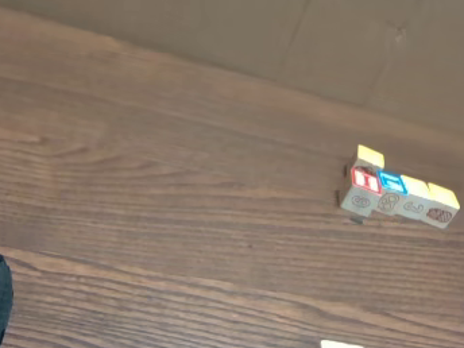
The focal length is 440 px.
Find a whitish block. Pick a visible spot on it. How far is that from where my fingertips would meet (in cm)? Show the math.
Where the fingertips would meet: pixel (231, 278), depth ≈ 9.5 cm
Whitish block: pixel (441, 211), depth ≈ 44.8 cm
Ahead = object depth − fingertip depth = 44.8 − 9.5 = 35.3 cm
Right of the fingertips ≈ 21.3 cm
Down from the fingertips ≈ 5.6 cm
Total distance = √(ahead² + right² + down²) = √(35.3² + 21.3² + 5.6²) = 41.6 cm
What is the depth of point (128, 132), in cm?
42.0
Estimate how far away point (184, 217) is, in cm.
34.8
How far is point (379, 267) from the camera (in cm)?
37.0
